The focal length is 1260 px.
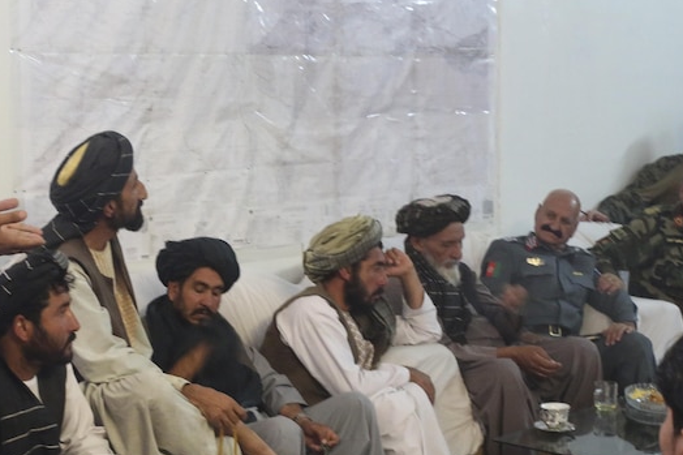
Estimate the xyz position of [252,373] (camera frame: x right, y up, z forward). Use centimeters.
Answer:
(-29, -47, 403)

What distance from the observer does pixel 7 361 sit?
313 centimetres

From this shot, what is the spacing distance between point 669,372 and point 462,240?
11.2ft

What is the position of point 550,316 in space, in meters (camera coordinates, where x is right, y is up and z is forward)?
(0.82, -0.35, 5.06)

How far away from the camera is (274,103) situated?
4943 millimetres

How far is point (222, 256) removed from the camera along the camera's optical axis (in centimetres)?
386

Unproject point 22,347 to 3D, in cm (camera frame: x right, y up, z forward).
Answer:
(-80, -30, 313)

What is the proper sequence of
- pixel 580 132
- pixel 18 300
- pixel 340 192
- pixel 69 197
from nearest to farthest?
pixel 18 300, pixel 69 197, pixel 340 192, pixel 580 132

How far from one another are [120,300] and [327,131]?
1699 millimetres

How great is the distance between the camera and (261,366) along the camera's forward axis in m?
4.16

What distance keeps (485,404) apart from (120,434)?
62.6 inches

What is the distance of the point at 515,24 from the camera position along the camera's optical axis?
6.08 m

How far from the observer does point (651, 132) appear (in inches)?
275

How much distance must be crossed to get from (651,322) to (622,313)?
279 mm

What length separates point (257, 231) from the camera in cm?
488

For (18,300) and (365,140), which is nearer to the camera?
(18,300)

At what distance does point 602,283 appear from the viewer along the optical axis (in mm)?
5224

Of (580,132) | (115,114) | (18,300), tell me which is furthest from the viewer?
(580,132)

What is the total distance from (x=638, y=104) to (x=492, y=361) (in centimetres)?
274

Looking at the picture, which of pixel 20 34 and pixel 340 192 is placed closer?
pixel 20 34

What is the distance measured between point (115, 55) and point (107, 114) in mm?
205

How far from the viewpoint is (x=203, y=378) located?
12.7 ft

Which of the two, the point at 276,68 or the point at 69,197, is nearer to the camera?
the point at 69,197
